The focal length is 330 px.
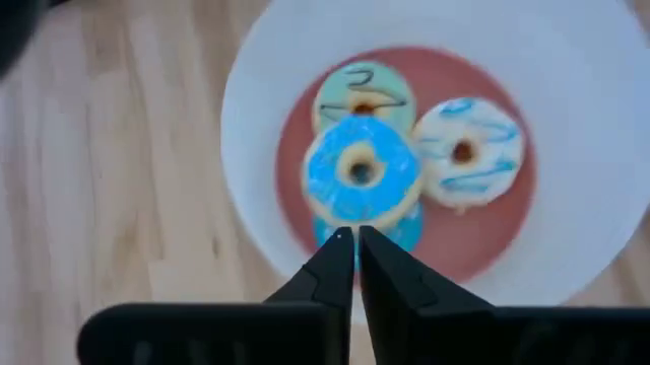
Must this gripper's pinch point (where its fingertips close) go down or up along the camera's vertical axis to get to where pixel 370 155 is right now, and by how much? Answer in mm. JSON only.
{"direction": "up", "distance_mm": 39}

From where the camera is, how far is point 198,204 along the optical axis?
0.31m

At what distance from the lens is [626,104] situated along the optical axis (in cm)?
25.6

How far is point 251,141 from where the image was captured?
308mm

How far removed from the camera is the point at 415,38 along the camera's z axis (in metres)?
0.30

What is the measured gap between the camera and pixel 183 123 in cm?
32.9

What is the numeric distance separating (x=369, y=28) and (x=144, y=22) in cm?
24.6

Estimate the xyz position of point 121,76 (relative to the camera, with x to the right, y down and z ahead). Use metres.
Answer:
(-0.222, -0.118, 0.351)

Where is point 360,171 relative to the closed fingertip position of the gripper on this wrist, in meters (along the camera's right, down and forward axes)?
(0.012, -0.029, 0.115)

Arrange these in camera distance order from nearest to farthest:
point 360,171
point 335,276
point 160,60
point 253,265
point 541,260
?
1. point 335,276
2. point 360,171
3. point 541,260
4. point 253,265
5. point 160,60

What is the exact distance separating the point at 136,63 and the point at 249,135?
16.1 cm

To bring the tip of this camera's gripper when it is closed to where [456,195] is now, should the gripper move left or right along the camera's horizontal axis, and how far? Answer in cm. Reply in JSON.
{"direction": "right", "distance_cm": 8.3}

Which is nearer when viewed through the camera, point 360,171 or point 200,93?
point 360,171

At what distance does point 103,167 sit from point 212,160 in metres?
0.12

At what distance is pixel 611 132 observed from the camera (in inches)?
10.03

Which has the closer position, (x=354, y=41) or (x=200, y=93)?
(x=354, y=41)

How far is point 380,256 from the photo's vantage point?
8.2 cm

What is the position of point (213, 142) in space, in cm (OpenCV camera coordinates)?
(-11.0, -4.2, 31.9)

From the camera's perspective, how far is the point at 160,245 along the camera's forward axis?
1.025 feet

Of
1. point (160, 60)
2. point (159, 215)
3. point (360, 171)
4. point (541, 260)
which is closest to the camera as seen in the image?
point (360, 171)

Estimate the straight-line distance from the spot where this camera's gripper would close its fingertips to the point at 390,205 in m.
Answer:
0.11

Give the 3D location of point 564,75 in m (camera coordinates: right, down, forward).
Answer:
(0.195, -0.091, 0.268)

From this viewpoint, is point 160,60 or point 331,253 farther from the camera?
point 160,60

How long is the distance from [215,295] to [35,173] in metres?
0.25

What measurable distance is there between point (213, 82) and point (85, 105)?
0.496ft

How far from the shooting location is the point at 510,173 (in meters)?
0.23

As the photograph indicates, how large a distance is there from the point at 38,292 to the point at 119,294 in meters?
0.09
